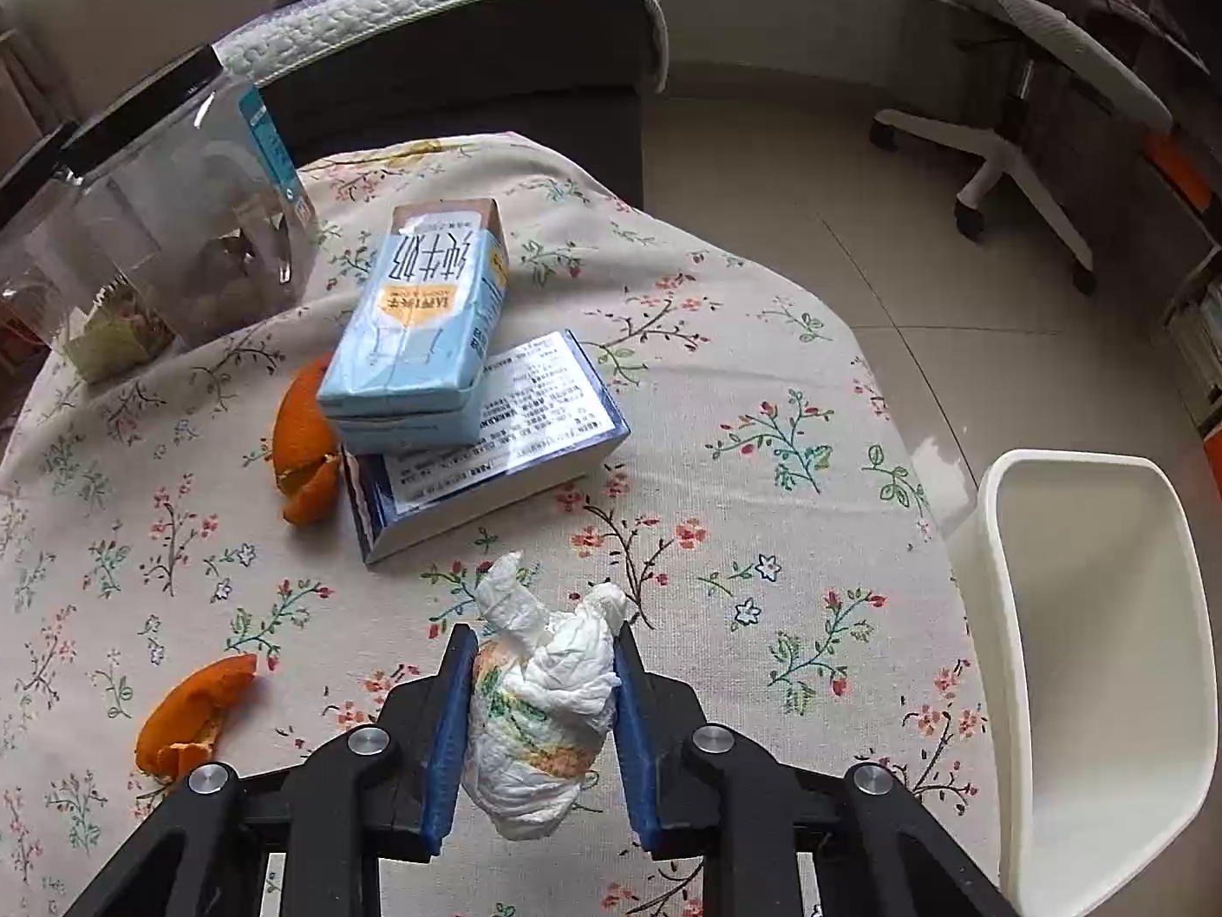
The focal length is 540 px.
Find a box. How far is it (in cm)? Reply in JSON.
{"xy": [551, 418], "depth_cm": 18.6}
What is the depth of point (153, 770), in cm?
14.5
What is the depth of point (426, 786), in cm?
7.1
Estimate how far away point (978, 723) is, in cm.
13.6
